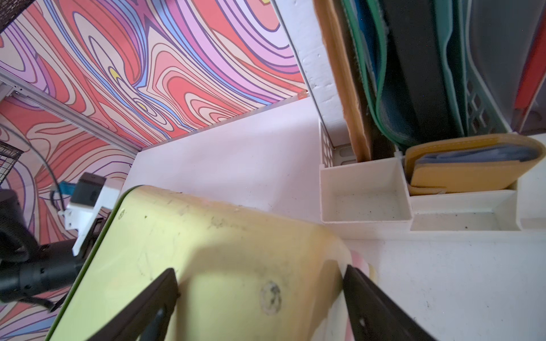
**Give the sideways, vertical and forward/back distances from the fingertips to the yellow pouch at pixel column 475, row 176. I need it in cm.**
17.7 cm to the right / 1.1 cm up / 8.1 cm forward

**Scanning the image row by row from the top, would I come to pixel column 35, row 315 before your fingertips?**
no

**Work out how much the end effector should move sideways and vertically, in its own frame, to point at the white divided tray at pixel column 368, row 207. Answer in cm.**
14.7 cm to the right / 7.8 cm down

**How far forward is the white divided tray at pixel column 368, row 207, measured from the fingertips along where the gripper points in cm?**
16.0 cm

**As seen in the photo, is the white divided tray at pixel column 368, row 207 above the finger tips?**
yes

